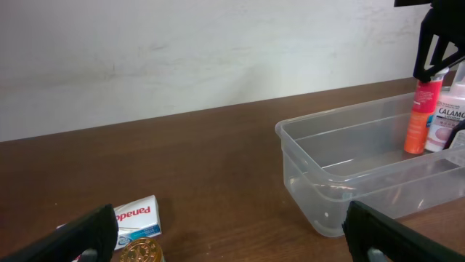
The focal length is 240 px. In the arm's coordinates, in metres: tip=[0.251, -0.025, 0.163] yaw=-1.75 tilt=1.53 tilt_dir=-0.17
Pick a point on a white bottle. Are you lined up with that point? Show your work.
White bottle: pixel (449, 113)
Going straight down, the gripper lands: below the image
Gap right in the image ≈ 0.315 m
Gap up in the image ≈ 0.253 m
Image right, in the arm's axes = (cos(yaw), sin(yaw)) = (cos(-1.75), sin(-1.75)) = (-0.178, -0.984)
Image up, in the arm's axes = (-sin(yaw), cos(yaw)) = (0.984, -0.178)
Move = gap right × image right + gap up × image up = 0.315 × (-0.178, -0.984) + 0.253 × (0.984, -0.178) = (0.193, -0.355) m
Target = tip + move = (0.251, -0.025) + (0.193, -0.355) = (0.444, -0.380) m
Distance to move = √(0.193² + (-0.355)²) = 0.404 m
Lined up (within 0.02 m)? 0.404 ≥ 0.02, so no
